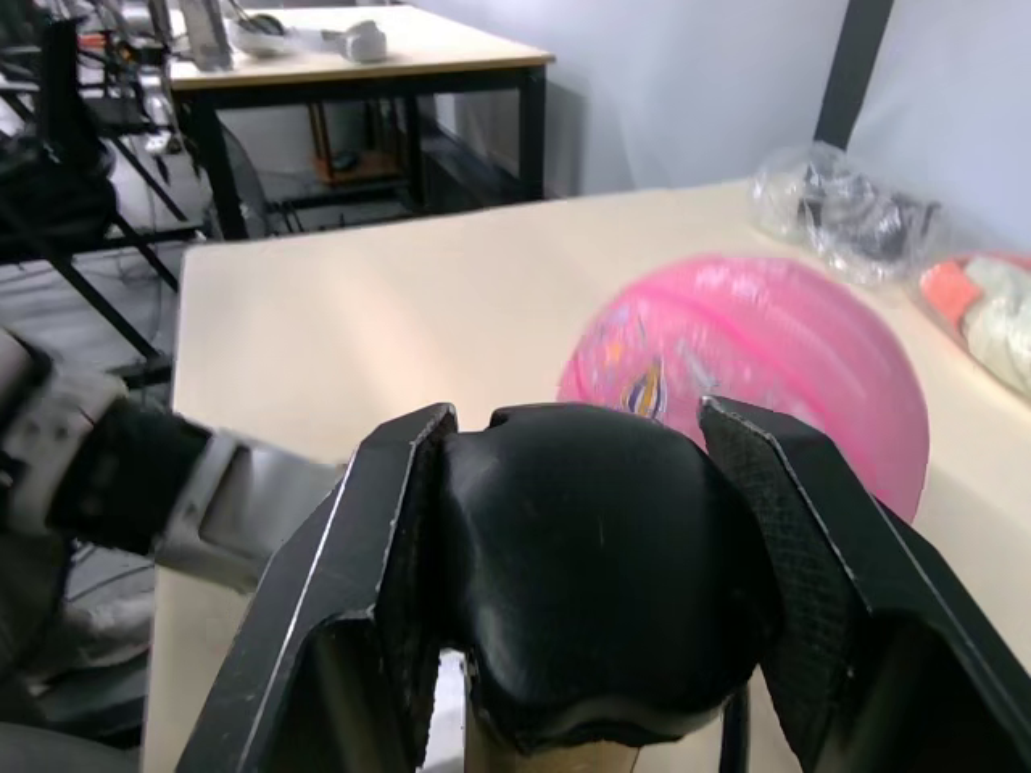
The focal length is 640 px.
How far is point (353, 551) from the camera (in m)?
0.062
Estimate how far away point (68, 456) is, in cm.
23.4
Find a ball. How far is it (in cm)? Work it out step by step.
Pixel: (761, 330)
Edge pixels: (607, 306), (926, 418)
Size in pixels = √((926 − 607)² + (418 − 306)²) = 338 px
Physical size ≈ 14.4 cm
Depth = focal length × physical size / size in pixels = 640 × 14.4 / 338 = 27.3 cm
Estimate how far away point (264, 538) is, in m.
0.260
